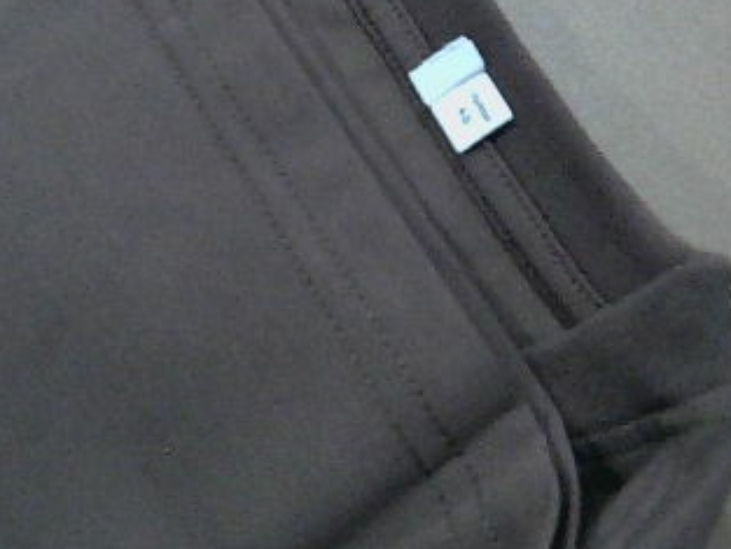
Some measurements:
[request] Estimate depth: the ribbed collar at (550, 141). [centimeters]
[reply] 19.6 centimeters
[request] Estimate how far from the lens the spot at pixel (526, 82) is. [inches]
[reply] 7.8 inches
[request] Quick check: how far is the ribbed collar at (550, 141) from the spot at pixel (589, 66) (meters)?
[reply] 0.018 meters
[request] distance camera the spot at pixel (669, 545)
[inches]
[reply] 6.4 inches
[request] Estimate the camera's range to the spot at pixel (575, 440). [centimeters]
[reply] 17.9 centimeters
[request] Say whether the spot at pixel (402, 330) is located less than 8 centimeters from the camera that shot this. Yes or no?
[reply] no
